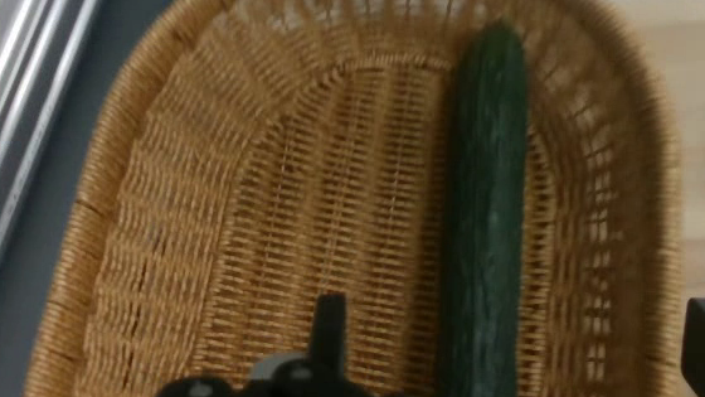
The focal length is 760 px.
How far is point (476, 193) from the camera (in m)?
0.35
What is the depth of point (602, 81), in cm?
35.7
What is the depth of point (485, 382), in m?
0.32
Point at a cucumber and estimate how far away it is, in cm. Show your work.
Location: (485, 245)
Endpoints: (443, 227), (522, 231)
Apparent span = √((522 - 443)² + (231 - 227)²) = 79 px
Physical span ≈ 3.6 cm
Distance = focal length · physical span / apparent span = 760 · 3.6 / 79 = 34.6 cm
